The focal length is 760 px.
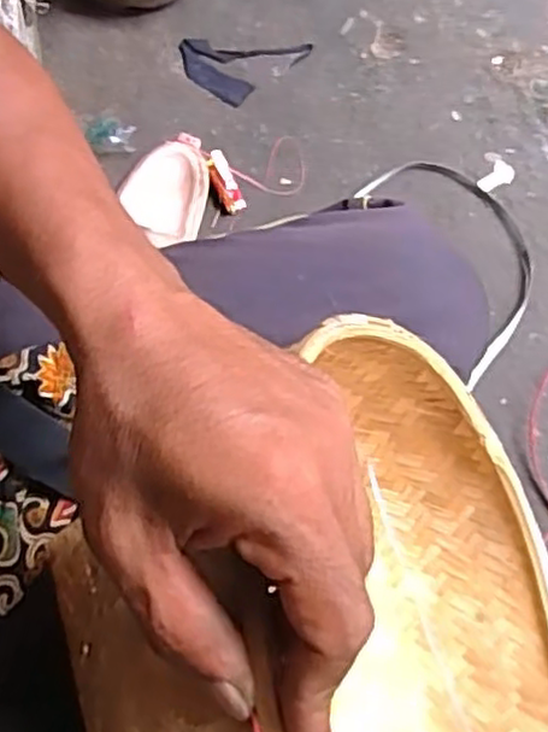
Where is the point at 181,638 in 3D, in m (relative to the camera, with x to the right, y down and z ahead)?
(-0.030, 0.080, 0.257)

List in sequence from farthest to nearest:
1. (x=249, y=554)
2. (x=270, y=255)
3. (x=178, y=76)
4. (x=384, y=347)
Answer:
(x=178, y=76), (x=270, y=255), (x=384, y=347), (x=249, y=554)

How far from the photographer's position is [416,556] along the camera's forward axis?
521 millimetres

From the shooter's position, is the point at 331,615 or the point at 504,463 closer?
the point at 331,615

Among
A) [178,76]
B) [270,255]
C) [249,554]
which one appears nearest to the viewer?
[249,554]

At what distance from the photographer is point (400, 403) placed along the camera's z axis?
481 mm

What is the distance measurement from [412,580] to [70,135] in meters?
0.353

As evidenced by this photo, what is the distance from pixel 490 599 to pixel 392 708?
0.276ft

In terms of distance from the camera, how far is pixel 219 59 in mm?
971

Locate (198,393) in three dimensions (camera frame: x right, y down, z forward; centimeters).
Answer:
(-2.4, 0.7, 24.2)

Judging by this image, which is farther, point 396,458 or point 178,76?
point 178,76

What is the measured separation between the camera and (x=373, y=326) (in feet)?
1.294

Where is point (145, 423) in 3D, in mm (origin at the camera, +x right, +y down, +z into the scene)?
(-40, 16, 242)

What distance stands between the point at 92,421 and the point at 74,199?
86mm

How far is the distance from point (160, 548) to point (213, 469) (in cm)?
3.7

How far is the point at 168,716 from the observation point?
0.297 m

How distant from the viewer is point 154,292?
266 millimetres

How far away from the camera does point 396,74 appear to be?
0.997m

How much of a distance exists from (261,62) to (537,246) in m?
0.424

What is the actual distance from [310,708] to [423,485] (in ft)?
0.880

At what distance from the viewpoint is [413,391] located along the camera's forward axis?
47.1 centimetres

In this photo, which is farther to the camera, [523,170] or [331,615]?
[523,170]

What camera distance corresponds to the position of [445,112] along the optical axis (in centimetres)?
98.5
